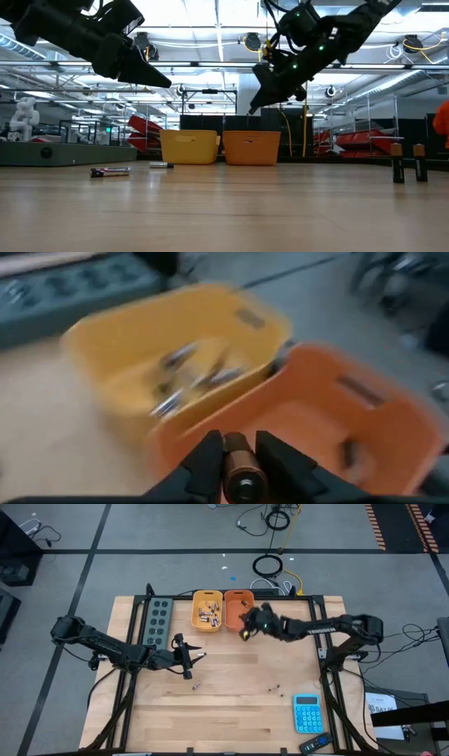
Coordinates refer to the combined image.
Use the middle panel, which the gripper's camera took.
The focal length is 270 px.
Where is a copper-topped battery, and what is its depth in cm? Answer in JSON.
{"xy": [241, 476], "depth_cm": 7.5}
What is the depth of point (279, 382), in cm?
27.6
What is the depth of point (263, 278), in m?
2.430
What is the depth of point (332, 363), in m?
0.257
